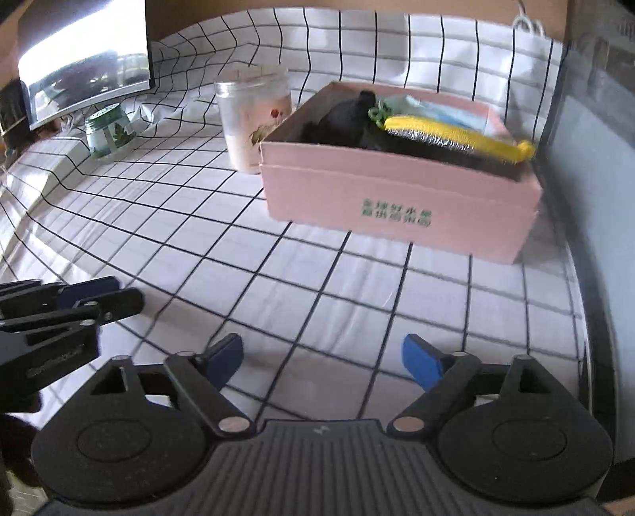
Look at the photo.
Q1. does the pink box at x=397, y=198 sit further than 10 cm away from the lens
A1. yes

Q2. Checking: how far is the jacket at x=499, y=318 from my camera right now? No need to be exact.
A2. not in frame

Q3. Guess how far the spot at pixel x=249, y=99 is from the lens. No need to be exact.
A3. 23 cm

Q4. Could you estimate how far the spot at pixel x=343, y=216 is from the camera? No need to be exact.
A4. 21 cm

